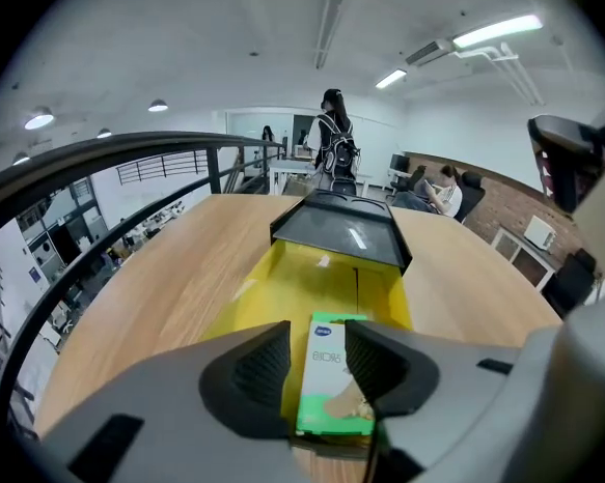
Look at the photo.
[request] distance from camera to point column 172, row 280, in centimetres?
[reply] Estimated at 21.9 centimetres.
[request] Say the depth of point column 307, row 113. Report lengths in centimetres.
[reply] Depth: 431.1 centimetres.
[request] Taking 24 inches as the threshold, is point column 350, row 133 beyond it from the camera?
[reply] yes
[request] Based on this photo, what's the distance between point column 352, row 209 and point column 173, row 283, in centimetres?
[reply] Estimated: 36.2 centimetres.
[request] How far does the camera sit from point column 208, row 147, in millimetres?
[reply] I'd say 672 millimetres.
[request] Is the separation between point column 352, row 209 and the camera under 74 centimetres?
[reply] yes
